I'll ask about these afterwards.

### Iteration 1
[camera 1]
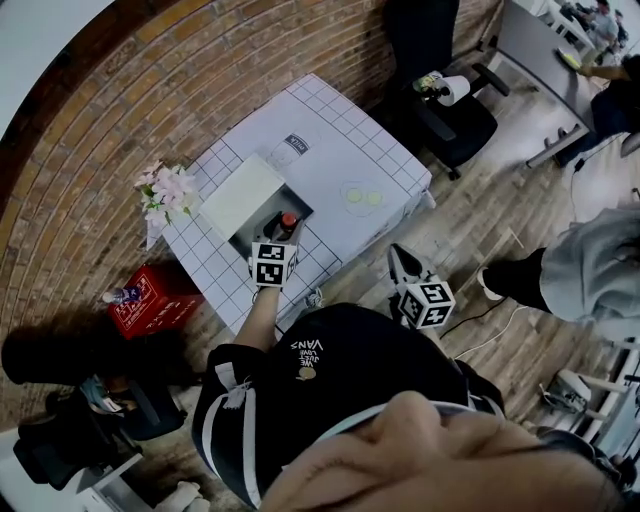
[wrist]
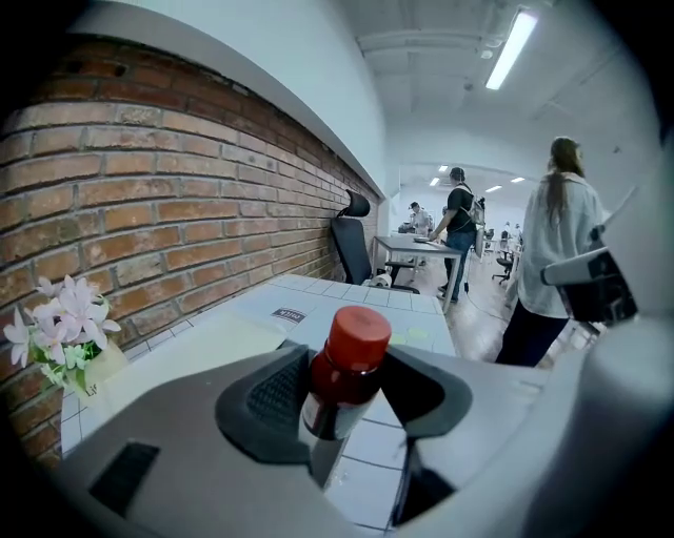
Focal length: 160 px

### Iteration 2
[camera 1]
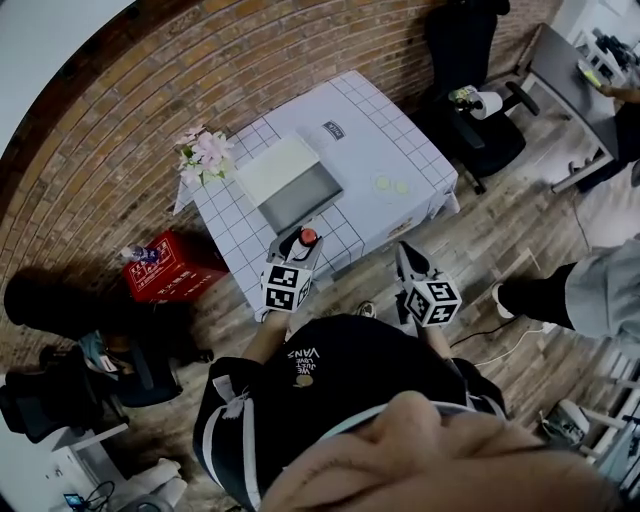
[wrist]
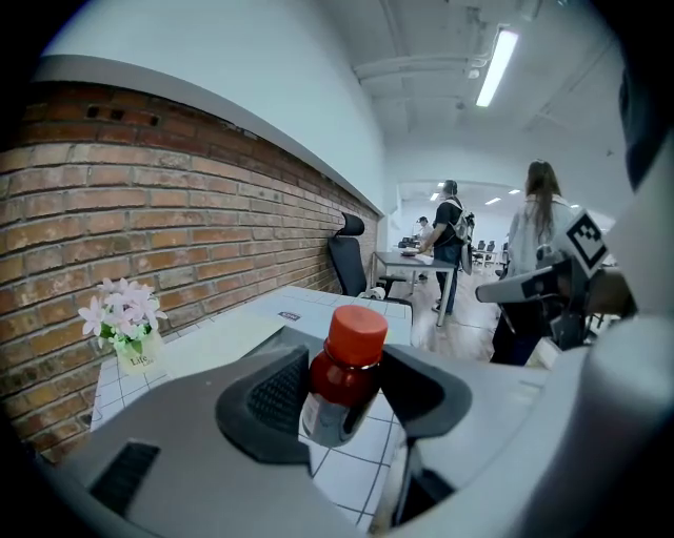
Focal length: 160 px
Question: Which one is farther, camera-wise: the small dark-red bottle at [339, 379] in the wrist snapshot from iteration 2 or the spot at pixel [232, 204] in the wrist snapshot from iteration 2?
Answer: The spot at pixel [232, 204] in the wrist snapshot from iteration 2

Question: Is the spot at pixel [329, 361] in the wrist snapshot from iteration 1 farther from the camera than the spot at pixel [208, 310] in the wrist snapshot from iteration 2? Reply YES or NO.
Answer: NO

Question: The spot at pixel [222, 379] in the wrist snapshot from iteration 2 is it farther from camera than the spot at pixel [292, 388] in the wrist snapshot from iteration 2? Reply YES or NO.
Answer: NO

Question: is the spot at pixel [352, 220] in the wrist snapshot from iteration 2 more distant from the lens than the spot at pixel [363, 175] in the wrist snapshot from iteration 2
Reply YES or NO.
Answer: NO

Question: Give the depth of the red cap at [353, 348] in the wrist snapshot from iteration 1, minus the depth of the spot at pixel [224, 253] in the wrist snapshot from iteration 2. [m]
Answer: -0.423 metres

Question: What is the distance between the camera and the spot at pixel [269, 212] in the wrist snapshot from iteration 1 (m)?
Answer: 0.573 metres

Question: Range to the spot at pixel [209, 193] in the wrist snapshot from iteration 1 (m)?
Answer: 0.345 metres

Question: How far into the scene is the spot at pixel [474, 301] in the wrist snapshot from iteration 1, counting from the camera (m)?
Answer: 1.956 metres

